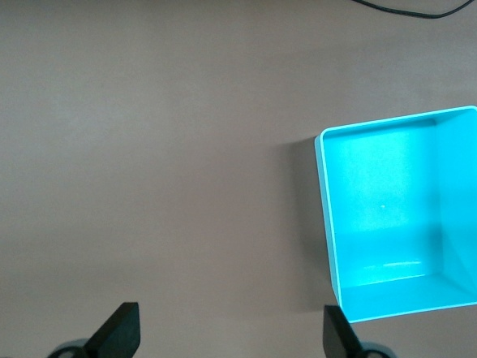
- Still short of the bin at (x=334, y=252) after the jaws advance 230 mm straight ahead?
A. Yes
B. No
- A
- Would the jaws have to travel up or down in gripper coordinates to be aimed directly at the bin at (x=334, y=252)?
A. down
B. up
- A
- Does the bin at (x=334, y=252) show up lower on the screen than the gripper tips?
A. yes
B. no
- B
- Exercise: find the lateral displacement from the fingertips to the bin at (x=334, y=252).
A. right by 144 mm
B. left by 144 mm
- A
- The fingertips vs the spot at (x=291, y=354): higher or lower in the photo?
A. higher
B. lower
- A
